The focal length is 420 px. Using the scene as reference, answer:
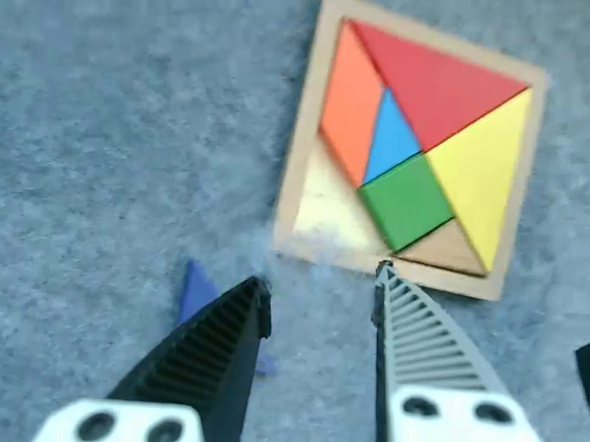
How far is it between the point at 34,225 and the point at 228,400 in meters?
0.126

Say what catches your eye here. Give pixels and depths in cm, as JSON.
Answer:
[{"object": "tray", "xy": [304, 176], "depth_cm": 18.6}, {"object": "carpet", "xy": [111, 139], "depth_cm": 17.3}]

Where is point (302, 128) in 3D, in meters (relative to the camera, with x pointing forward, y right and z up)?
(0.183, 0.003, 0.042)

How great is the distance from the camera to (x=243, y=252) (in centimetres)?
18.8

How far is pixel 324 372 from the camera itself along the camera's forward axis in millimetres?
201

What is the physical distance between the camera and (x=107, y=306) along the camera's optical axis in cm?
17.6

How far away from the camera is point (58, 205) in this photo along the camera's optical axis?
16.9 cm

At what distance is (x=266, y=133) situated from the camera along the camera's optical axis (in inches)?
7.42

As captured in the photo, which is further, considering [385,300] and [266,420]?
[266,420]

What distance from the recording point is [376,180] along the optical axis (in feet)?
0.628

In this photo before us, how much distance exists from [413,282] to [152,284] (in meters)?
0.121

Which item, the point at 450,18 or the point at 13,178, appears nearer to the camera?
the point at 13,178

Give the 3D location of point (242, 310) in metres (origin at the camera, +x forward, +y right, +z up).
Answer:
(0.113, -0.014, -0.024)

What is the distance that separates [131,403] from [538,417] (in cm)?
23.9

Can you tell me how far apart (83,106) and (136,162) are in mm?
30

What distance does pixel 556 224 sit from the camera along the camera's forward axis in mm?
227

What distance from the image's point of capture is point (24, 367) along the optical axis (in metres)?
0.171

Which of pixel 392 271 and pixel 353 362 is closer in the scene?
pixel 392 271
